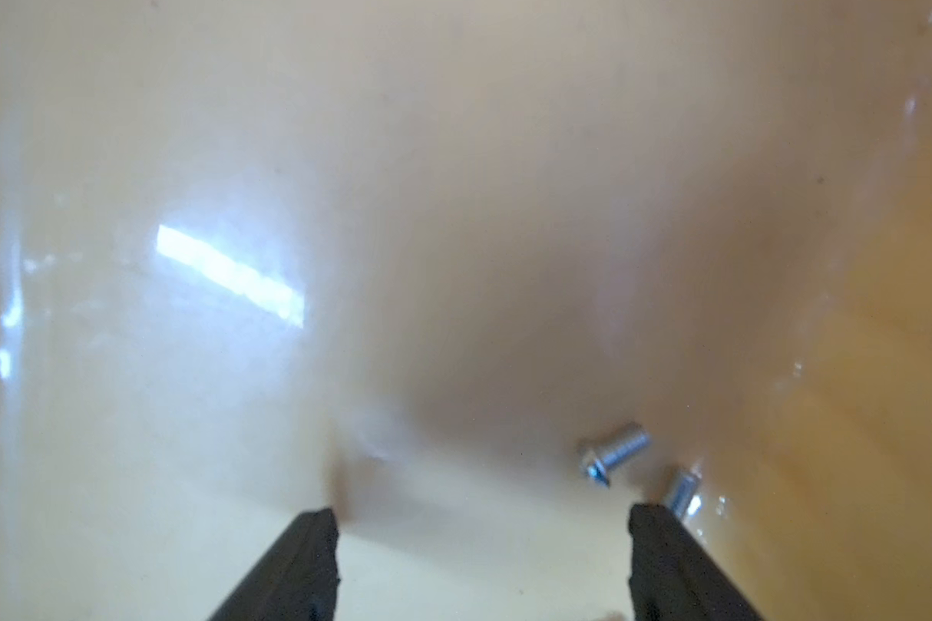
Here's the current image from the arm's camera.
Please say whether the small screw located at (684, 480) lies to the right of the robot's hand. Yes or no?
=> Yes
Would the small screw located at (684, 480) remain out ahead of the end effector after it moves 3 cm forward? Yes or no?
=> No
